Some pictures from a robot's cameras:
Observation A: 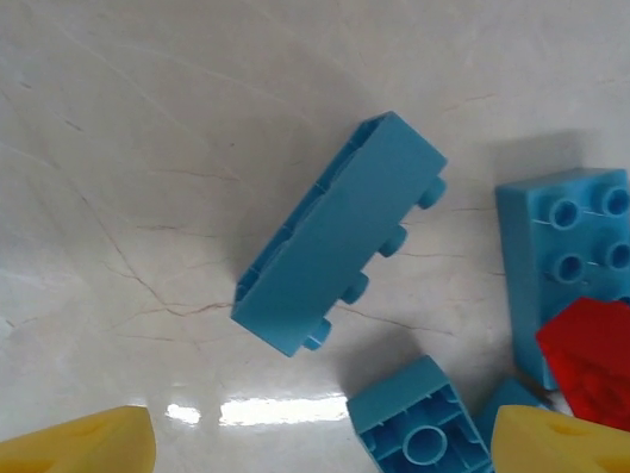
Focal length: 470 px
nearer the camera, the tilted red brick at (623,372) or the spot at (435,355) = The tilted red brick at (623,372)
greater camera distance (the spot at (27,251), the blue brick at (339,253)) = The spot at (27,251)
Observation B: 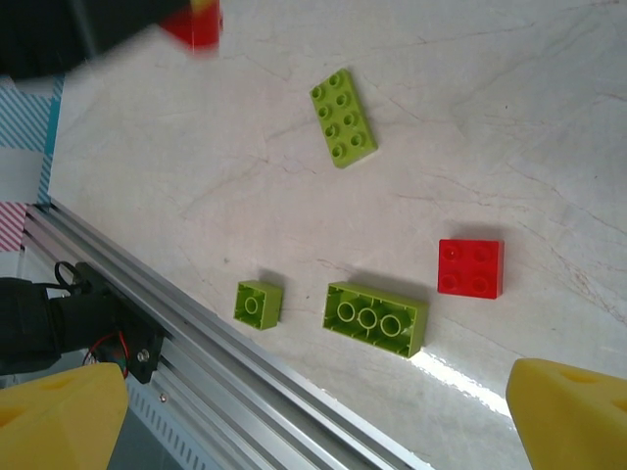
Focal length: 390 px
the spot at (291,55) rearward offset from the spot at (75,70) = 19 cm
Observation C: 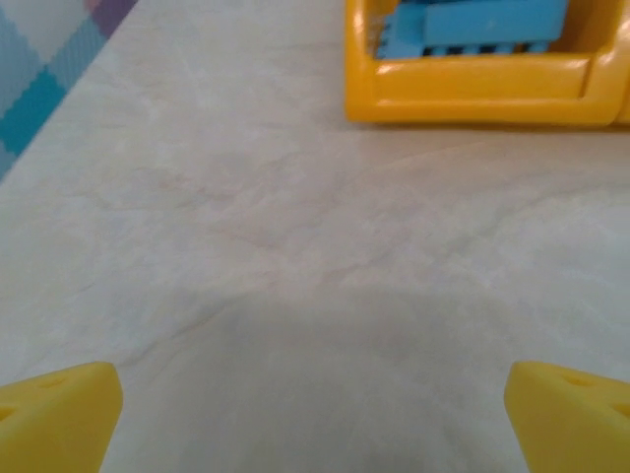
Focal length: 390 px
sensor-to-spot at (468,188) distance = 19 cm
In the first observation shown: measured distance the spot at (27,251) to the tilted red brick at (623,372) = 16 cm
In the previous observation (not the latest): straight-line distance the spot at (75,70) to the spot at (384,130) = 19 cm
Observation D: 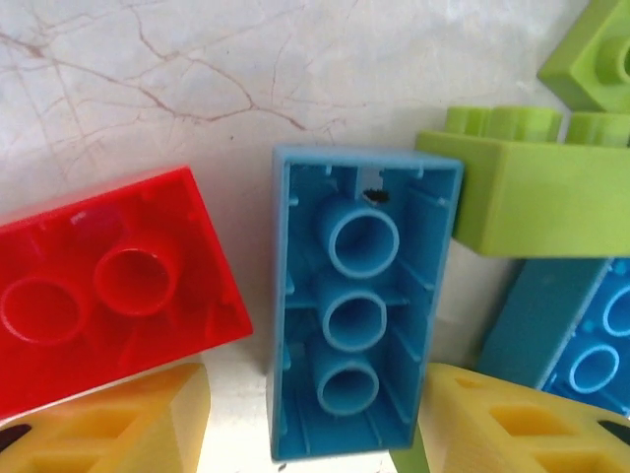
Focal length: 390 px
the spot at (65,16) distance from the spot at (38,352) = 6 cm
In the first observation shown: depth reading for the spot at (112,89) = 13 cm
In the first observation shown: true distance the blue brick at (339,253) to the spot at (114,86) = 8 cm
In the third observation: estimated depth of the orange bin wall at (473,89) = 18 cm
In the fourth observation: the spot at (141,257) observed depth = 7 cm
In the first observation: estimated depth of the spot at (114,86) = 13 cm
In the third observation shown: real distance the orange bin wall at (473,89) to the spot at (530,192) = 6 cm
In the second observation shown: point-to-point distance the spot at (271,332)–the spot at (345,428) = 9 cm
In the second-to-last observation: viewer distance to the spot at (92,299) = 19 cm
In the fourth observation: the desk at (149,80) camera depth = 7 cm
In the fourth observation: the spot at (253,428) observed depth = 11 cm
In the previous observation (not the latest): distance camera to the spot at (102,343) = 18 cm
